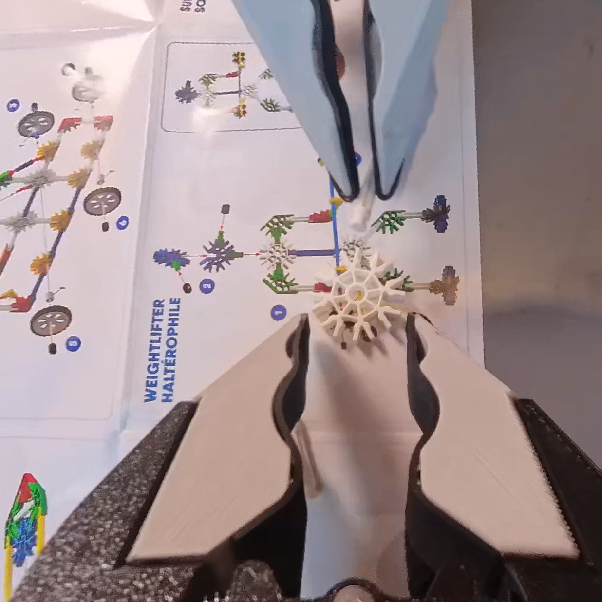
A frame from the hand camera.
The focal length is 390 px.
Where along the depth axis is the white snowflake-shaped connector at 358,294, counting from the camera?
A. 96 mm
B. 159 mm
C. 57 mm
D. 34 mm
B
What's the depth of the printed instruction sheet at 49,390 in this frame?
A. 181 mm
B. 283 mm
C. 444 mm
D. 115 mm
A
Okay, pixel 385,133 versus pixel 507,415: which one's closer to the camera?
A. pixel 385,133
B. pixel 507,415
B
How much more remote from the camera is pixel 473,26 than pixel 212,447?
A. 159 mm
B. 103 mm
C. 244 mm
B
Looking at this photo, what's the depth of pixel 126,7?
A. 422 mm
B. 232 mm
B
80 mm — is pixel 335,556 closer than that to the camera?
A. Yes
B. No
B
